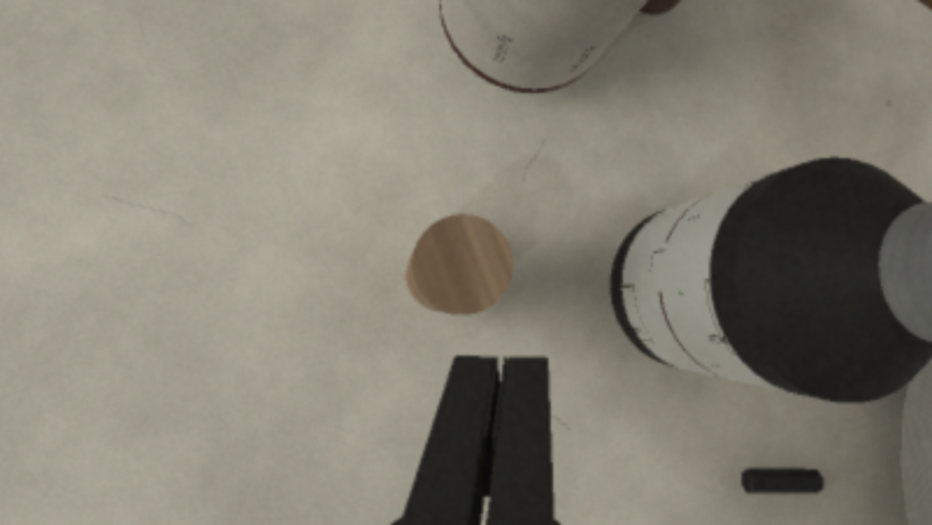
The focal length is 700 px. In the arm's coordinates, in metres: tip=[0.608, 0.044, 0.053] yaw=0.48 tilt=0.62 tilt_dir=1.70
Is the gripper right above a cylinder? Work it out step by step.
Cylinder: pixel (459, 265)
Going straight down, the gripper lands at: (455, 351)
Gap right in the picture ~ -0.006 m
Gap up in the picture ~ 0.027 m
Picture right, in the arm's axes = (cos(yaw), sin(yaw)) = (cos(0.48), sin(0.48)) = (0.887, 0.462)
Picture up, in the arm's axes = (-sin(yaw), cos(yaw)) = (-0.462, 0.887)
Move = gap right * picture right + gap up * picture up = -0.006 * (0.887, 0.462) + 0.027 * (-0.462, 0.887) = (-0.018, 0.021) m
Target = tip + move = (0.608, 0.044) + (-0.018, 0.021) = (0.590, 0.065) m
Distance to move = sqrt((-0.018)**2 + 0.021**2) = 0.028 m
Lined up (within 0.02 m)? 0.028 >= 0.02, so no
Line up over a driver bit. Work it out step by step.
Driver bit: pixel (782, 482)
Going straight down, the gripper lands at: (455, 351)
Gap right in the picture ~ 0.125 m
Gap up in the picture ~ -0.048 m
Picture right, in the arm's axes = (cos(yaw), sin(yaw)) = (cos(0.48), sin(0.48)) = (0.887, 0.462)
Picture up, in the arm's axes = (-sin(yaw), cos(yaw)) = (-0.462, 0.887)
Move = gap right * picture right + gap up * picture up = 0.125 * (0.887, 0.462) + (-0.048) * (-0.462, 0.887) = (0.133, 0.015) m
Target = tip + move = (0.608, 0.044) + (0.133, 0.015) = (0.741, 0.059) m
Distance to move = sqrt(0.133**2 + 0.015**2) = 0.134 m
Lined up before moving (within 0.02 m)? 0.134 >= 0.02, so no
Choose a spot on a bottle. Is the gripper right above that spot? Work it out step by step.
Bottle: pixel (828, 279)
Going straight down, the gripper lands at: (455, 351)
Gap right in the picture ~ 0.070 m
Gap up in the picture ~ 0.023 m
Picture right, in the arm's axes = (cos(yaw), sin(yaw)) = (cos(0.48), sin(0.48)) = (0.887, 0.462)
Picture up, in the arm's axes = (-sin(yaw), cos(yaw)) = (-0.462, 0.887)
Move = gap right * picture right + gap up * picture up = 0.070 * (0.887, 0.462) + 0.023 * (-0.462, 0.887) = (0.051, 0.053) m
Target = tip + move = (0.608, 0.044) + (0.051, 0.053) = (0.659, 0.097) m
Distance to move = sqrt(0.051**2 + 0.053**2) = 0.074 m
Lined up (within 0.02 m)? 0.074 >= 0.02, so no
